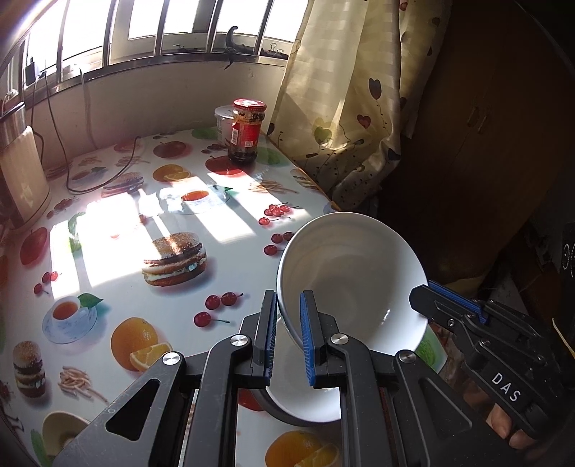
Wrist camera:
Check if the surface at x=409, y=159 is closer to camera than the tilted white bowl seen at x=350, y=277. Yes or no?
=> no
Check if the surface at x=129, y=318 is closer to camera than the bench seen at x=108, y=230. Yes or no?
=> yes
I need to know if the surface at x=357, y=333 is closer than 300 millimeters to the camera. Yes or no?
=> yes
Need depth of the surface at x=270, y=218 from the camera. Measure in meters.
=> around 0.366 meters
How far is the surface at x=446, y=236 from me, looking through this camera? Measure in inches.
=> around 31.4 inches
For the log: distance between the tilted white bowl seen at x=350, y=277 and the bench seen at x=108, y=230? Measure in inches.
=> around 13.8 inches
